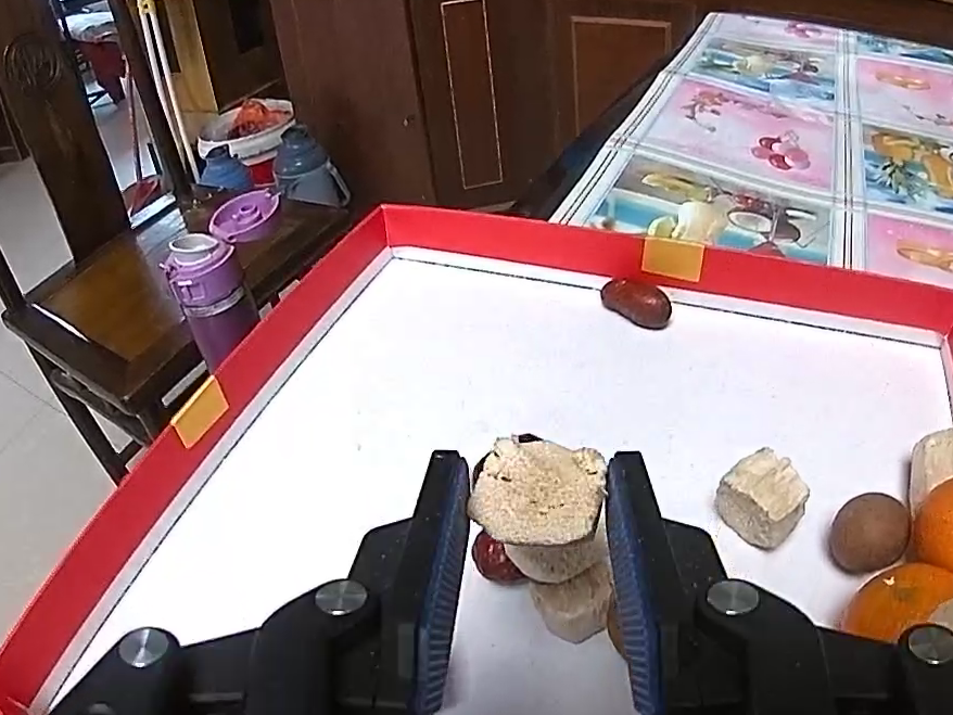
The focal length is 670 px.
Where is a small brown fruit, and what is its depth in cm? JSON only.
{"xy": [631, 299], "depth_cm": 26.2}
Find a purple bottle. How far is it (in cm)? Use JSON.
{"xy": [203, 275], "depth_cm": 47.6}
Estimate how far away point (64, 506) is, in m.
1.04
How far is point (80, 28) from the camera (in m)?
2.79
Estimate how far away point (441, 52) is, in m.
1.46
